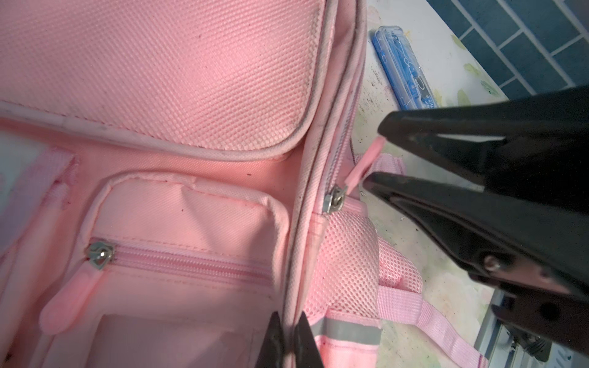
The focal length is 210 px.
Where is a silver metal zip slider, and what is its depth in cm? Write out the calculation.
Position in the image: (101, 249)
Edge pixels: (92, 244), (109, 261)
Apparent span = √((109 - 92)² + (261 - 244)²) = 24 px
True span ≈ 1.1 cm
Distance = focal length × true span / apparent span = 210 × 1.1 / 24 = 9.6 cm
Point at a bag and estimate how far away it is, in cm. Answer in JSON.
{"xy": [185, 220], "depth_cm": 10.0}
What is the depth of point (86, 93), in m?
0.089
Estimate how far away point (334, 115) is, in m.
0.085
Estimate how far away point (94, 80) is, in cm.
8.9
